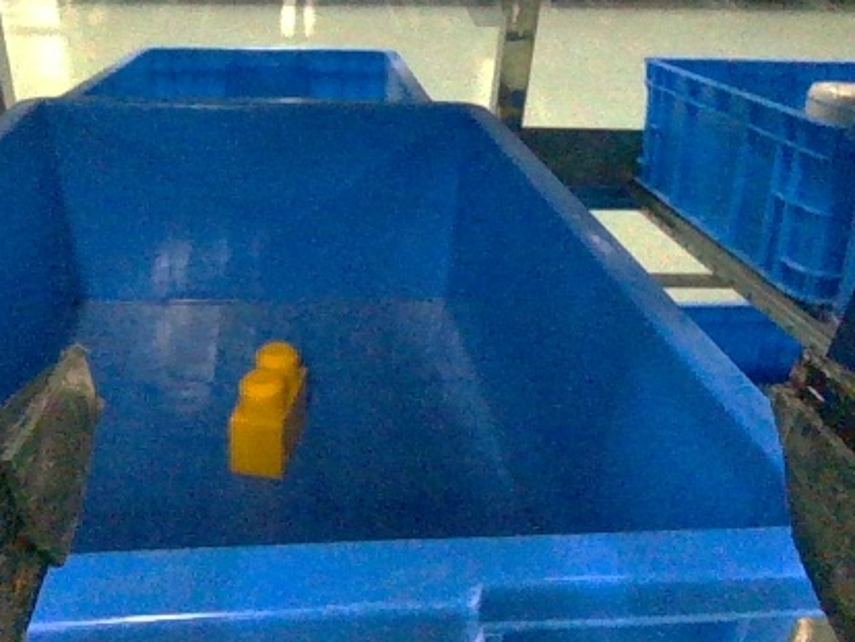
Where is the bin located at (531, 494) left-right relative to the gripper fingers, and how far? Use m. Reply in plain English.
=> The horizontal offset in the image from the tool tip to the bin located at (531, 494) is 0.093 metres to the right.
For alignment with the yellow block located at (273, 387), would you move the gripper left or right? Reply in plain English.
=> To center on the yellow block located at (273, 387), the arm must translate left.
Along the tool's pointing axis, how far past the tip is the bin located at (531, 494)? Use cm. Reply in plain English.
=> To be level with the bin located at (531, 494), the gripper must still advance 24.5 centimetres.
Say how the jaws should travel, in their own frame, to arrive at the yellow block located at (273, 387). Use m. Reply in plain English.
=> The TCP reaches the yellow block located at (273, 387) after a tool-frame translation of 0.054 metres to the left, 0.262 metres down and 0.283 metres forward.
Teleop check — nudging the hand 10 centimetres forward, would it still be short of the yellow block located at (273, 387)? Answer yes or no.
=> yes
